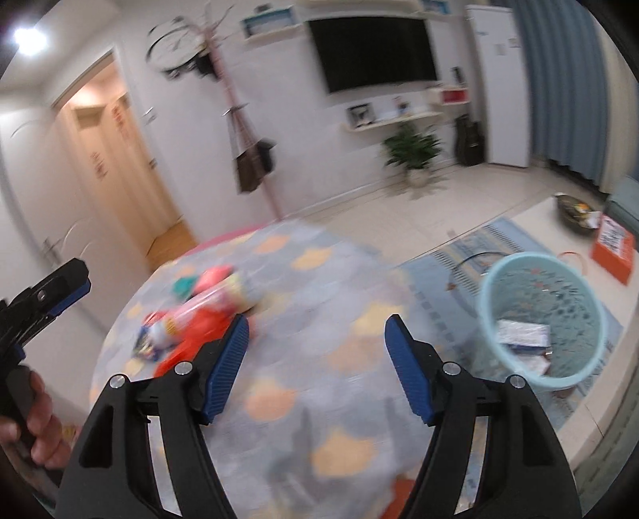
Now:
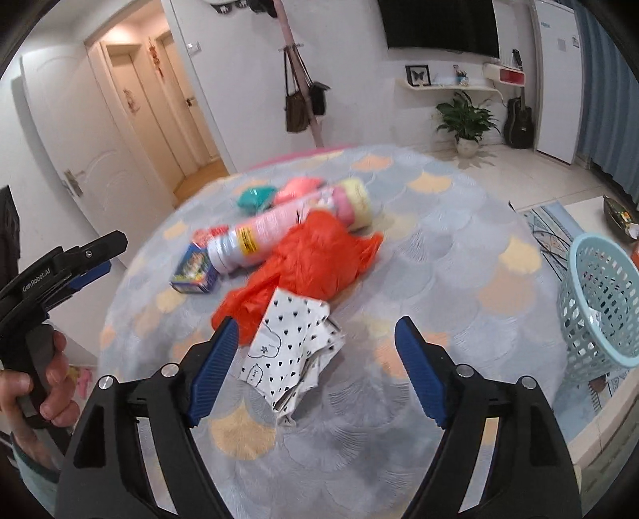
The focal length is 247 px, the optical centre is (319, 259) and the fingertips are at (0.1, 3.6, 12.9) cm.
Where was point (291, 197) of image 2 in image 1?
[206, 286]
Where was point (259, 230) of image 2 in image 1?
[176, 320]
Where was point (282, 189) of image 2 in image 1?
[201, 278]
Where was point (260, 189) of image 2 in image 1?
[187, 279]
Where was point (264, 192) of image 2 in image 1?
[189, 281]
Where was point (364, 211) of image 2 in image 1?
[245, 298]
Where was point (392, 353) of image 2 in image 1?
[257, 404]
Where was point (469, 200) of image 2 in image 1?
[342, 270]
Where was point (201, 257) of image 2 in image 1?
[149, 335]
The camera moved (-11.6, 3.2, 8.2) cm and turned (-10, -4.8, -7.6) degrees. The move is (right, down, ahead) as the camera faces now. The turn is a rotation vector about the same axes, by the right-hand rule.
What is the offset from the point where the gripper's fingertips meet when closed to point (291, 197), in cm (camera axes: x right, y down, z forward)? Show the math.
In image 1: (206, 286)
Lens distortion: too large to triangulate
Estimated depth ≈ 29.1 cm
Right of the camera ≈ -3.3 cm
Down from the camera ≈ -7.5 cm
From the fingertips = (right, down, depth) - fingertips = (-3.3, -7.5, 29.1) - (0.1, 3.6, 12.9) = (-3.4, -11.1, 16.2) cm
Would the fingertips close on that exact spot? no
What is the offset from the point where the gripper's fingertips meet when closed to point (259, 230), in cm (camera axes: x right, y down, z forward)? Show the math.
In image 1: (176, 320)
Lens distortion: too large to triangulate
Estimated depth ≈ 22.7 cm
Right of the camera ≈ -5.6 cm
Down from the camera ≈ -2.8 cm
From the fingertips = (right, down, depth) - fingertips = (-5.6, -2.8, 22.7) - (0.1, 3.6, 12.9) = (-5.7, -6.4, 9.8) cm
Would the fingertips close on that exact spot? no
